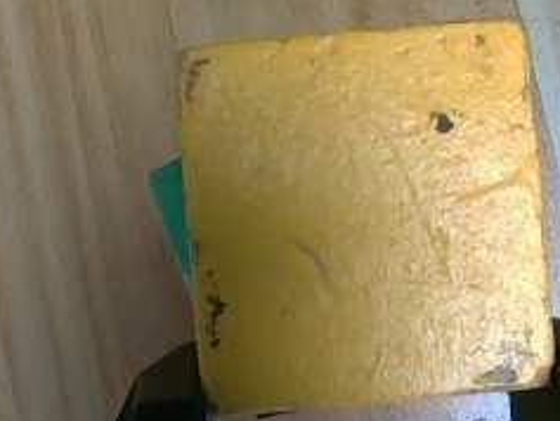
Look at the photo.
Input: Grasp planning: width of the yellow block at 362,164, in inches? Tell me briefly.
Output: Side to side, the width of the yellow block at 362,164 is about 1.4 in.
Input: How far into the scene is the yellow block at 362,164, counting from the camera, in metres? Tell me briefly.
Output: Seen from the camera, the yellow block at 362,164 lies at a depth of 0.098 m.
